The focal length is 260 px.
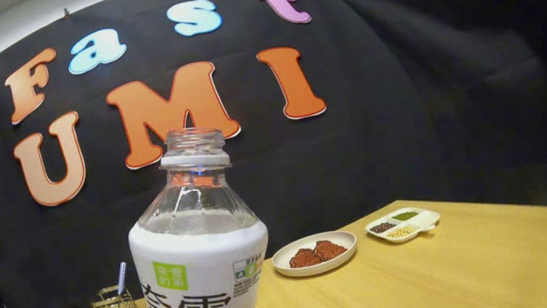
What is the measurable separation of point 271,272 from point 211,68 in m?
0.650

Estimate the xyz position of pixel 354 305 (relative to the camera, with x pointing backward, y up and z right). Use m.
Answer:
(-0.270, -0.205, 0.118)

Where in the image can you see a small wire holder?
(114, 306)

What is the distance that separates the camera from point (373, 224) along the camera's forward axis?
0.578 meters

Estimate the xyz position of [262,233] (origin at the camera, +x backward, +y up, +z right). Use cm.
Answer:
(-9.5, -3.4, -0.3)

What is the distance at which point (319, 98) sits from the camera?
82.0cm

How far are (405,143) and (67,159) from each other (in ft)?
3.624

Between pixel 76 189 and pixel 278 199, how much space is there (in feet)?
1.847

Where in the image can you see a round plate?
(315,253)

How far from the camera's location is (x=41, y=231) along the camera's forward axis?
0.502 meters

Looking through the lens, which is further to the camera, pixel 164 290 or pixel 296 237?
pixel 296 237

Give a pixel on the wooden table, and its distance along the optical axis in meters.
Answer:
(404, 293), 0.266 meters

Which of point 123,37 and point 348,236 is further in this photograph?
point 123,37

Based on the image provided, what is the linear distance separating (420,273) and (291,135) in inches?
21.28

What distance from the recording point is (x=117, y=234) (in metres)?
0.566

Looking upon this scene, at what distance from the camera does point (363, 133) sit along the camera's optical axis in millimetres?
836

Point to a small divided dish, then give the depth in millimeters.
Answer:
[403,223], 515 millimeters

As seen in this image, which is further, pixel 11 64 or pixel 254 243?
pixel 11 64

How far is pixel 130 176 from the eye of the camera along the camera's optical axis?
0.612 m

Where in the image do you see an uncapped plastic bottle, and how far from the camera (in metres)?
(198,285), 0.077 metres

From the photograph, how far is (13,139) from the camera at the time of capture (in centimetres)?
55.0

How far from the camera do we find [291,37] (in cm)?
88.0
